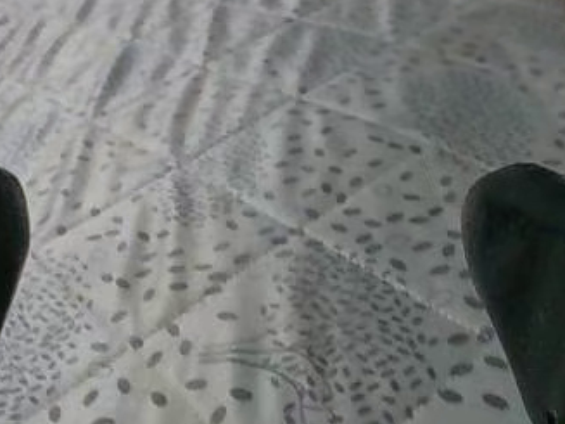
the point at (339, 272) depth ... 32.0 centimeters
the point at (472, 7) depth estimate ... 53.4 centimeters
the point at (524, 364) observed depth ... 9.1 centimeters
the point at (332, 9) distance from viewpoint ... 57.0 centimeters
